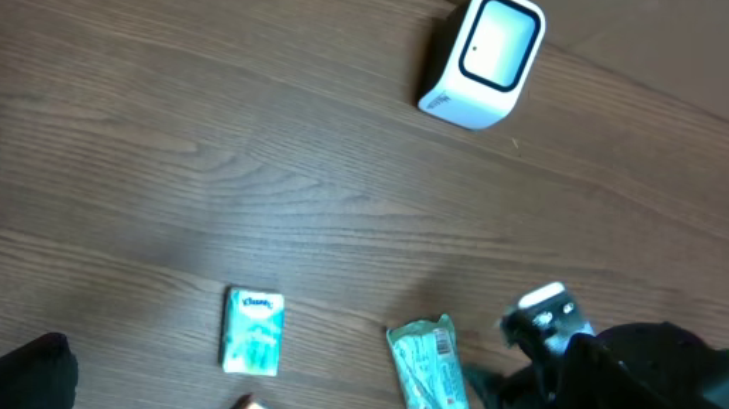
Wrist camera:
Determine the axial distance between the fingertips and the tissue pack. Measure in mm. No need to be exact. Answer in JSON.
=> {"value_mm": 251}
How far am I from the green packet, measured at the fingertips? Measure in mm. No need to be exact. Answer in JSON.
=> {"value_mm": 412}
left or right for the scanner
Answer in JSON.
=> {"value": "right"}
Along the viewing direction, how far away is the scanner? Measure in mm. No need to be exact. Answer in JSON.
=> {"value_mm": 462}
side-to-side offset of the tissue pack from fingertips
Measure in mm. No need to be exact. Answer in JSON. Use signs: + is left.
=> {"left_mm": 40}
